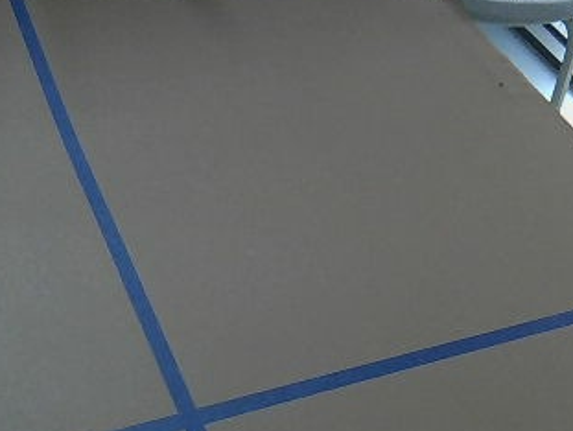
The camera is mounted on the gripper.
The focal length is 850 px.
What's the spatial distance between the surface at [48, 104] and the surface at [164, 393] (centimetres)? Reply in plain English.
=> The real-world distance between the surface at [48, 104] and the surface at [164, 393] is approximately 24 centimeters.
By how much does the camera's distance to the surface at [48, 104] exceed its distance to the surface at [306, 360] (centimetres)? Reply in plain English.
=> The difference in camera distance, the surface at [48, 104] minus the surface at [306, 360], is 11 centimeters.
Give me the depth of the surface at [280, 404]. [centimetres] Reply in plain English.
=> Measured from the camera, the surface at [280, 404] is 45 centimeters away.
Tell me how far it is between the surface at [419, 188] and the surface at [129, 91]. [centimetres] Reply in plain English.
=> The straight-line distance between the surface at [419, 188] and the surface at [129, 91] is 22 centimeters.
